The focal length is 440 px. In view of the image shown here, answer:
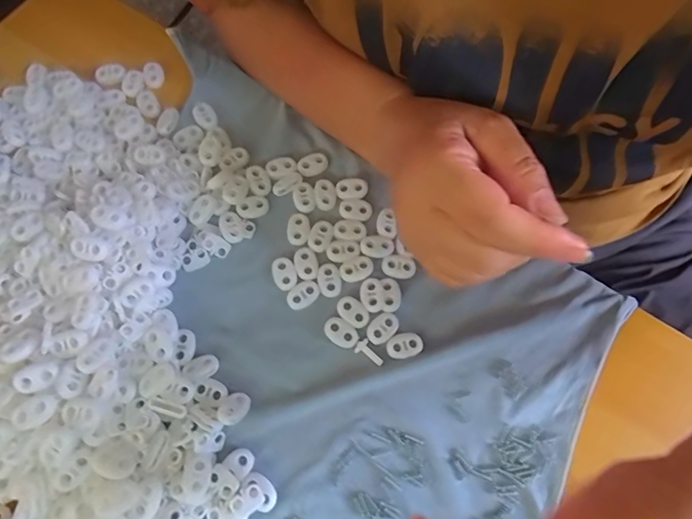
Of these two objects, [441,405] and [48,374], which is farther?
[441,405]

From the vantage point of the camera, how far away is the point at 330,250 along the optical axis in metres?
0.29

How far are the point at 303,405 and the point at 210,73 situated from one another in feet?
0.83

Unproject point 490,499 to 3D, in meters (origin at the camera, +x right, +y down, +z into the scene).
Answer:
(0.082, 0.138, 0.259)

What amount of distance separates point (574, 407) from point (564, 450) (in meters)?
0.03

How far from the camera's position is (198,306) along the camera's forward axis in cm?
27.7

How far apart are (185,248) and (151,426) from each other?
4.39 inches

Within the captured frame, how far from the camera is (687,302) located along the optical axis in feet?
1.28

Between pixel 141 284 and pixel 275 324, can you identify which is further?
pixel 275 324

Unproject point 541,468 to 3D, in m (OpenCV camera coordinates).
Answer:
(0.113, 0.121, 0.264)

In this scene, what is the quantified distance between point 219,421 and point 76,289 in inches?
4.45

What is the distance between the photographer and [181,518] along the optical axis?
232 mm

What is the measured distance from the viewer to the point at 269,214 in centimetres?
30.1

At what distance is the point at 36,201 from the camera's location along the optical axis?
0.28m

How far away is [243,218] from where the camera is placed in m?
0.30

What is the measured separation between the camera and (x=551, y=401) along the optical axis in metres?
0.28

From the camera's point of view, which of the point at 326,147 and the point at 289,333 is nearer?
the point at 289,333

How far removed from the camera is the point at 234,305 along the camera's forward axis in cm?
28.1

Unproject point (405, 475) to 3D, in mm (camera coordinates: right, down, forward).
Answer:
(34, 125, 258)

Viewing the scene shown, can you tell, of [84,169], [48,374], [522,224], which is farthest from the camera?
[84,169]

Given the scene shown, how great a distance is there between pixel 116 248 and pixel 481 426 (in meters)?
0.25

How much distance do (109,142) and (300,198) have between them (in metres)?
0.14

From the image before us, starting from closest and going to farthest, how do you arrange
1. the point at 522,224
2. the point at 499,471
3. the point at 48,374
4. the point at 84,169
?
the point at 522,224 < the point at 48,374 < the point at 499,471 < the point at 84,169
